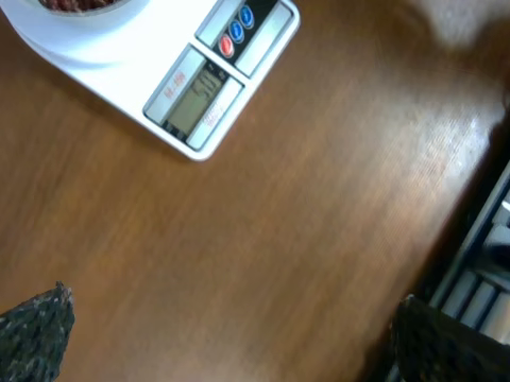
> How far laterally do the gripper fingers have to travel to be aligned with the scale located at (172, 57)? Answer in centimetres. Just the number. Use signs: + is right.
-5.1
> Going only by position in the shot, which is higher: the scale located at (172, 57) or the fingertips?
the scale located at (172, 57)
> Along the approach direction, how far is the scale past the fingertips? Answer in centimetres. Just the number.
21.8
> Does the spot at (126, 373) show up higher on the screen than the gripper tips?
no
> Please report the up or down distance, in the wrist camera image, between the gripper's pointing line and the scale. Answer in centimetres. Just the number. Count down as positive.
-4.8
